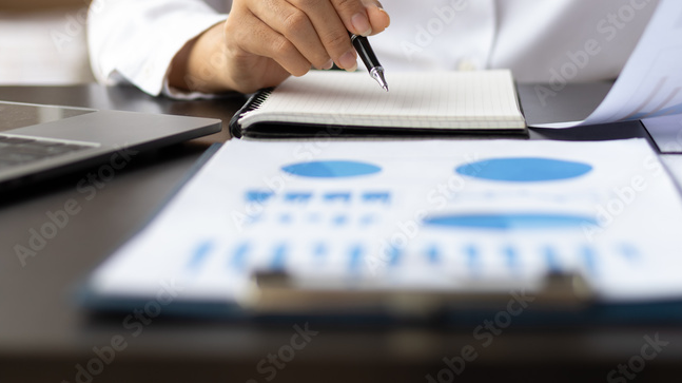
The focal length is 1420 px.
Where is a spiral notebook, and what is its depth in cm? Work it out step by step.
Position in the image: (384, 108)
Opposite edges: (234, 116), (517, 101)
Size in pixels = √((517 − 234)² + (116 − 101)²) = 283 px
Real size ≈ 15.3 cm
Depth = focal length × real size / size in pixels = 1420 × 15.3 / 283 = 76.8 cm
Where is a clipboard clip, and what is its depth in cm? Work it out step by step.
Position in the image: (409, 299)
Opposite edges: (241, 299), (592, 295)
Size in pixels = √((592 − 241)² + (299 − 295)²) = 351 px
Real size ≈ 12.3 cm
Depth = focal length × real size / size in pixels = 1420 × 12.3 / 351 = 49.8 cm
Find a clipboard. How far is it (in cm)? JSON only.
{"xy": [414, 302], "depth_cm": 49.6}
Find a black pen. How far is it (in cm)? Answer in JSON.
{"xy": [356, 39], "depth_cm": 83.5}
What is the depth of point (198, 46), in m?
0.926
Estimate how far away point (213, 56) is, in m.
0.905
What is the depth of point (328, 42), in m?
0.807
